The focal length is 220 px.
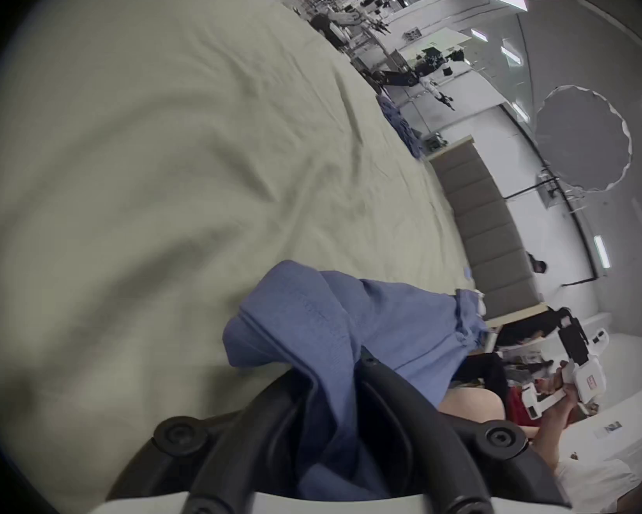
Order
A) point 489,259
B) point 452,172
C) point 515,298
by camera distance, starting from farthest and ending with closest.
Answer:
point 452,172, point 489,259, point 515,298

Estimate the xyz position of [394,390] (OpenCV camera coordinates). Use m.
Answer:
(0.025, 0.047, 0.066)

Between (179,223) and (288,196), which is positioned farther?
(288,196)

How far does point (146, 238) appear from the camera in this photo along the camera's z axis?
9.0cm

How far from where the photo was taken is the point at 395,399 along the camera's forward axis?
0.207 feet

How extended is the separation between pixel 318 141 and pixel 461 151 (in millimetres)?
1449

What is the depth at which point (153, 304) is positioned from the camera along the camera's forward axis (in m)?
0.085

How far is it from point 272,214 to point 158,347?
113 millimetres

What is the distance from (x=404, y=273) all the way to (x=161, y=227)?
0.297 metres

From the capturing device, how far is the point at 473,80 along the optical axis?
2037 millimetres

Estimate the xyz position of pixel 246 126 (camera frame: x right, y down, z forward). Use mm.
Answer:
(-65, -109, 161)

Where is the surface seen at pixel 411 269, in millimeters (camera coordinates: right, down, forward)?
(144, 21, 334)

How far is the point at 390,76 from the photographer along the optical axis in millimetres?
1998

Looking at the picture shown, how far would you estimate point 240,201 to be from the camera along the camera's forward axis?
0.139 m

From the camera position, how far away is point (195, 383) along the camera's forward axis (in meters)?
0.087

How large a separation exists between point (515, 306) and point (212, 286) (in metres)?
1.308

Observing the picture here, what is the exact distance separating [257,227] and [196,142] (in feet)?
0.242

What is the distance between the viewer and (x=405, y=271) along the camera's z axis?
12.25 inches

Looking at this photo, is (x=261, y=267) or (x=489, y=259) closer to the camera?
(x=261, y=267)

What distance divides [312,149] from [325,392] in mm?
228

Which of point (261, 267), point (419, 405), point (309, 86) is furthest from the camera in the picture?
point (309, 86)

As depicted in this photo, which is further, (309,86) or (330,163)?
(309,86)

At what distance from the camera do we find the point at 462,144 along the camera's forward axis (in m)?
1.174
